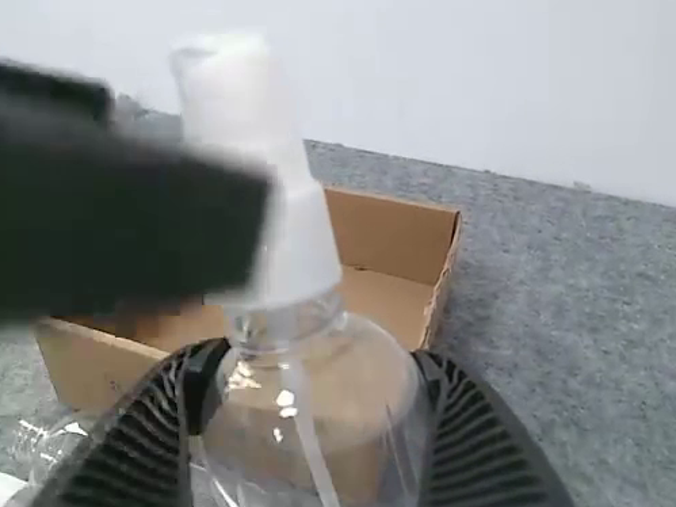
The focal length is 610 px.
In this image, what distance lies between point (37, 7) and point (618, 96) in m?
0.554

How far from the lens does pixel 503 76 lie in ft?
1.574

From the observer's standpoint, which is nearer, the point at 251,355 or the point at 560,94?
the point at 251,355

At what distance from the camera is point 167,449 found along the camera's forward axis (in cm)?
10.2

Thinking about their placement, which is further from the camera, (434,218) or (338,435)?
(434,218)

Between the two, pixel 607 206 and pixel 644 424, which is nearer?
pixel 644 424

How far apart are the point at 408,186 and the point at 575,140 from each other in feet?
0.474

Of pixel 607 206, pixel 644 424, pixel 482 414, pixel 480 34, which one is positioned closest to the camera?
pixel 482 414

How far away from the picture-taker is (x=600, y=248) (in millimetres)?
351

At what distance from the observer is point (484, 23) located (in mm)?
462

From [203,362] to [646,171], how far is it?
1.502ft

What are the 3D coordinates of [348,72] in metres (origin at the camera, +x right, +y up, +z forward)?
(0.010, 0.159, 0.531)

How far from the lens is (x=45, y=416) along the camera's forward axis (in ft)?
0.892

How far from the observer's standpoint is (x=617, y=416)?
26.2cm

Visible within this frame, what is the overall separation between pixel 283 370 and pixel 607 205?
335 mm

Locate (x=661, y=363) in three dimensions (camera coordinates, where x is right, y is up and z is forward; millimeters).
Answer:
(149, -51, 282)

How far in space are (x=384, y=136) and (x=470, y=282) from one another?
25.8 cm

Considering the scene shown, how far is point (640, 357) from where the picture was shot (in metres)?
0.286

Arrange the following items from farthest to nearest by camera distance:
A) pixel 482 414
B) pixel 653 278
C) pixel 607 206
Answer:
pixel 607 206
pixel 653 278
pixel 482 414

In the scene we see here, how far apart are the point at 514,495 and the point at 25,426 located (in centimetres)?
24.3

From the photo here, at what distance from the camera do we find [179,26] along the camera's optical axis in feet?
1.865

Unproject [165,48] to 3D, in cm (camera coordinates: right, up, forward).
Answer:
(-16.6, 19.8, 58.7)

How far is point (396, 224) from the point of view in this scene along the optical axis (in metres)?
0.354
